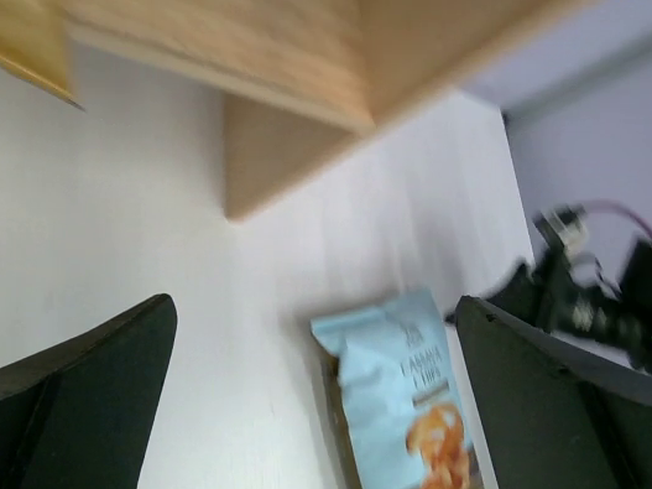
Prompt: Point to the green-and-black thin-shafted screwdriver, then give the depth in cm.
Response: I don't see the green-and-black thin-shafted screwdriver anywhere in the frame.

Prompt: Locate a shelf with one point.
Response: [298, 40]

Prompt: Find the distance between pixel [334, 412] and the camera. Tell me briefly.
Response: About 49.5 cm from the camera.

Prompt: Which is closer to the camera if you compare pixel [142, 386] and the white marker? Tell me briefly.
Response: I don't see the white marker anywhere in the frame.

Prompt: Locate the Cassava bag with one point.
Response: [410, 417]

